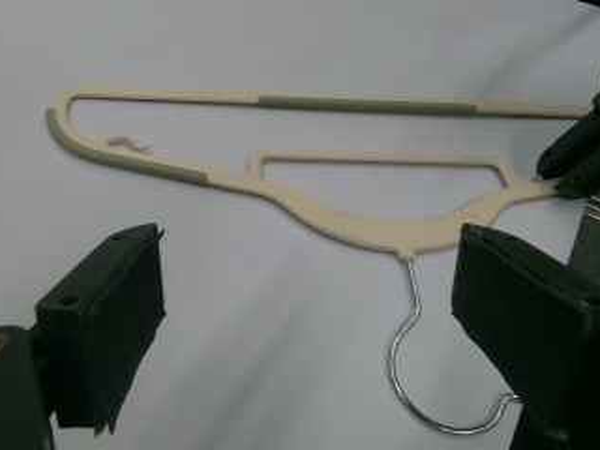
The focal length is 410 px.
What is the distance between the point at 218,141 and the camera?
24.6 cm

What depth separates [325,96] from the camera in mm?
278

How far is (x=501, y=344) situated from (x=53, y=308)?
0.275 ft

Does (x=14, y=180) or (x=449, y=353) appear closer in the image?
(x=449, y=353)

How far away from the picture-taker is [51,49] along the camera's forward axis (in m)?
0.29

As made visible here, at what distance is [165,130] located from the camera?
0.25 meters

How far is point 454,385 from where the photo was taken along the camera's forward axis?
0.557 feet

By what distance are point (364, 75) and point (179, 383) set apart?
0.25 m

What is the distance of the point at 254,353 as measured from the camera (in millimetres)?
167

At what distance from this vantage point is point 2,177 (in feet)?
0.69

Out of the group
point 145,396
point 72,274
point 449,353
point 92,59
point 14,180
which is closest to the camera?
point 72,274

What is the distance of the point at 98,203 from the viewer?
0.678ft

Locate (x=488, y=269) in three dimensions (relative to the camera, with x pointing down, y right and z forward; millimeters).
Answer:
(9, 39, 89)

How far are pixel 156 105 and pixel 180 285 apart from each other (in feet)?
0.46

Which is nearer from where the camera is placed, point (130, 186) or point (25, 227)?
point (25, 227)

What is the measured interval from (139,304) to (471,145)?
243 mm

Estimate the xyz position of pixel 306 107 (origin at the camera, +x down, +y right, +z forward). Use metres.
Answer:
(-0.079, 0.004, 0.275)

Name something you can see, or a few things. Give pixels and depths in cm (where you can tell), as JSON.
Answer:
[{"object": "hanger", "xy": [357, 220]}, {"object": "hook", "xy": [392, 374], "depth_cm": 16.9}]
